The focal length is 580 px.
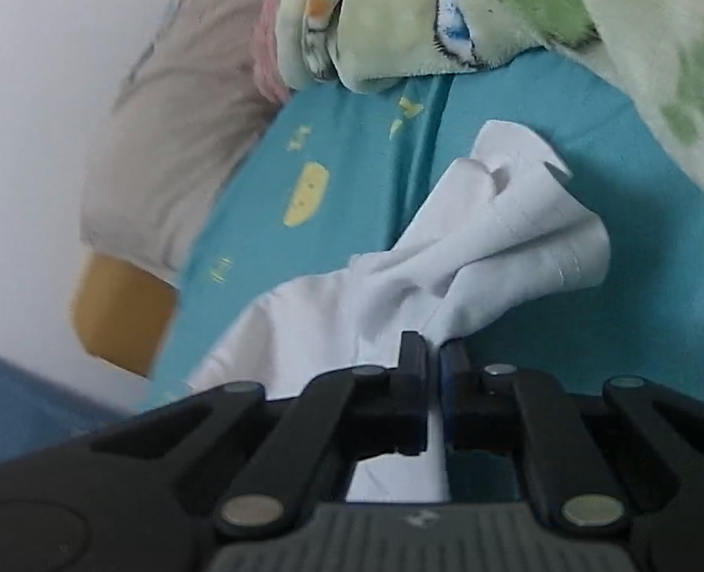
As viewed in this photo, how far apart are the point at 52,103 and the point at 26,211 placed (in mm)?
230

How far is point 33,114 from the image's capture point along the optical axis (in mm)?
1001

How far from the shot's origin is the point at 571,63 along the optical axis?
10.27 inches

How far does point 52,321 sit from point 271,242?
83.4 centimetres

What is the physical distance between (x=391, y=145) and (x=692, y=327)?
0.914 ft

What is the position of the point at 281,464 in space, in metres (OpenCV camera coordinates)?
(-0.009, 0.023, 0.072)

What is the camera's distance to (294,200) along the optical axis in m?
0.59

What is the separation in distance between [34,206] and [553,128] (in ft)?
3.65

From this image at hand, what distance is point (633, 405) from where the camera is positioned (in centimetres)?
8.0

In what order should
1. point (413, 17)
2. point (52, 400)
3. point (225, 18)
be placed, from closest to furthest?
1. point (413, 17)
2. point (225, 18)
3. point (52, 400)

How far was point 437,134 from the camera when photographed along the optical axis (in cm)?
38.1

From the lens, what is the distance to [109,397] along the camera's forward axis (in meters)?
1.28

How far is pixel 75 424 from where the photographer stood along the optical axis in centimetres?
123.4

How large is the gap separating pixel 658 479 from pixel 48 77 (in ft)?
3.92

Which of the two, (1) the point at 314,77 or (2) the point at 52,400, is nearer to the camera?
(1) the point at 314,77

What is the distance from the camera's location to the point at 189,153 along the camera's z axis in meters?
0.86

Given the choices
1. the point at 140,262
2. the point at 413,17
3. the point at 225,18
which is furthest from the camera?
the point at 140,262

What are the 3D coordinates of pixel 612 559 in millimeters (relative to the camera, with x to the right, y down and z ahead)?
(26, 29, 51)

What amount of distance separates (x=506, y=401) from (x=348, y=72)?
16.01 inches

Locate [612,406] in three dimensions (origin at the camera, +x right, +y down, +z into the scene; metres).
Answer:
(0.040, 0.020, 0.084)

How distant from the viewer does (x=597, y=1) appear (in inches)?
6.72

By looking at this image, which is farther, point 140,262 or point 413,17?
point 140,262
